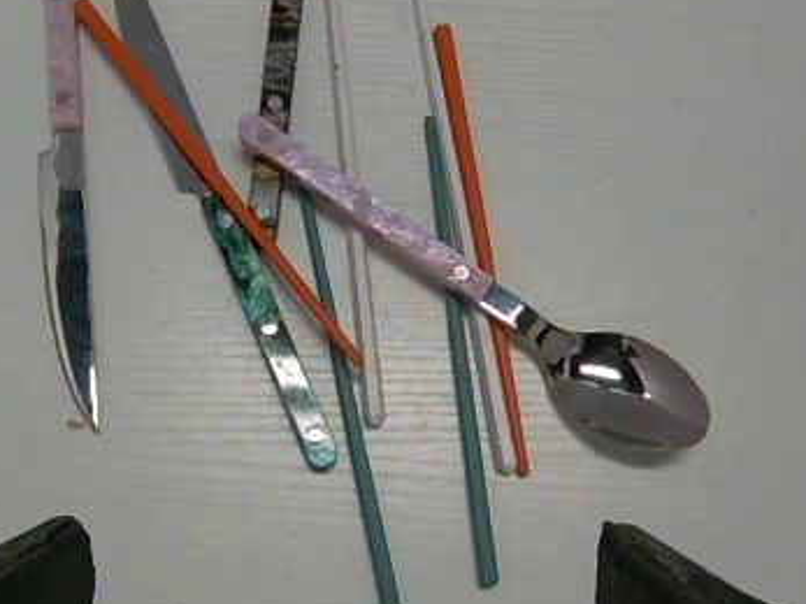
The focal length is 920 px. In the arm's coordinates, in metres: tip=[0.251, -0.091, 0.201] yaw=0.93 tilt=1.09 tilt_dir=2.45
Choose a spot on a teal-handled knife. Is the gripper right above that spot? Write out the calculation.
Teal-handled knife: pixel (140, 26)
Spot straight below the gripper: (312, 588)
Gap right in the picture ≈ -0.074 m
Gap up in the picture ≈ 0.224 m
Picture right, in the arm's axes = (cos(yaw), sin(yaw)) = (cos(0.93), sin(0.93)) = (0.598, 0.802)
Picture up, in the arm's axes = (-sin(yaw), cos(yaw)) = (-0.802, 0.598)
Move = gap right · picture right + gap up · picture up = -0.074 · (0.598, 0.802) + 0.224 · (-0.802, 0.598) = (-0.224, 0.075) m
Goal = tip + move = (0.251, -0.091) + (-0.224, 0.075) = (0.027, -0.016) m
Distance to move = √((-0.224)² + 0.075²) = 0.236 m
Lined up (within 0.02 m)? 0.236 ≥ 0.02, so no
